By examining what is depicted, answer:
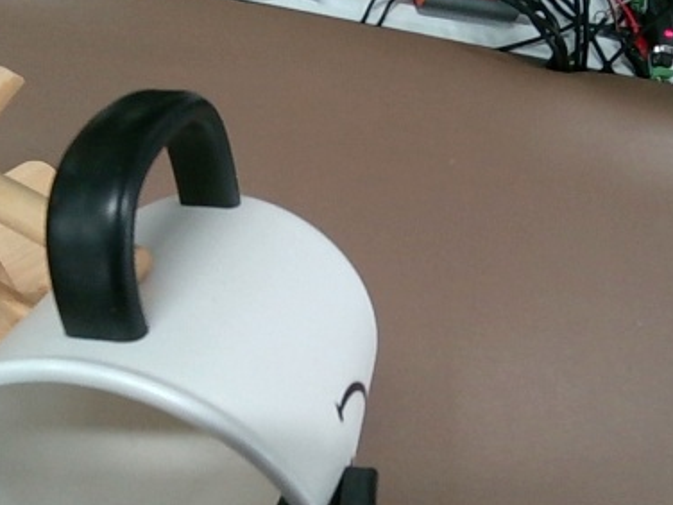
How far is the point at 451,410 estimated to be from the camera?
0.51 meters

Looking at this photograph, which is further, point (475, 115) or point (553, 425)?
point (475, 115)

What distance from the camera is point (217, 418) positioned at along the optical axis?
0.13 m

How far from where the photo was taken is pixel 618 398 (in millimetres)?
557

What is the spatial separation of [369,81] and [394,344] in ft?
0.71

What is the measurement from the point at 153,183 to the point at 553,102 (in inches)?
14.08

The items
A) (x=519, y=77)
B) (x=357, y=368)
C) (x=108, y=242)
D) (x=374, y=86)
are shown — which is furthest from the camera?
(x=519, y=77)

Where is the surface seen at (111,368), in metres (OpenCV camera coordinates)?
(-0.040, 0.021, 0.126)

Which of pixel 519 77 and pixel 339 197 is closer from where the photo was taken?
pixel 339 197

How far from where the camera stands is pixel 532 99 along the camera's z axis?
61.2 cm

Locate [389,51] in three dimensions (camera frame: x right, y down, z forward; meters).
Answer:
(0.045, -0.168, 0.581)

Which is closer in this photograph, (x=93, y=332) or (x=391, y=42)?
(x=93, y=332)

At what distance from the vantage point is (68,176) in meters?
0.12

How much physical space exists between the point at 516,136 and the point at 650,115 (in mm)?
155

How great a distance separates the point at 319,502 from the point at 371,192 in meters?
0.42

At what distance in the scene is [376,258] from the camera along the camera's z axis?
529mm

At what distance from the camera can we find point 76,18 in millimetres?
512

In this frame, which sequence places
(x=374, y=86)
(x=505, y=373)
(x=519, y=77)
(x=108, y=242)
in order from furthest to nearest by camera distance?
(x=519, y=77) → (x=374, y=86) → (x=505, y=373) → (x=108, y=242)

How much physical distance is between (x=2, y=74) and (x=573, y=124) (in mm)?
499

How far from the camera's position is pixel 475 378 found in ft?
1.73

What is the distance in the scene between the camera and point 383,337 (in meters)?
0.51

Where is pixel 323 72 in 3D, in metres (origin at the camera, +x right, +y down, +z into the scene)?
(-0.010, -0.144, 0.559)

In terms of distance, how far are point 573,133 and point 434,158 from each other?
145 mm
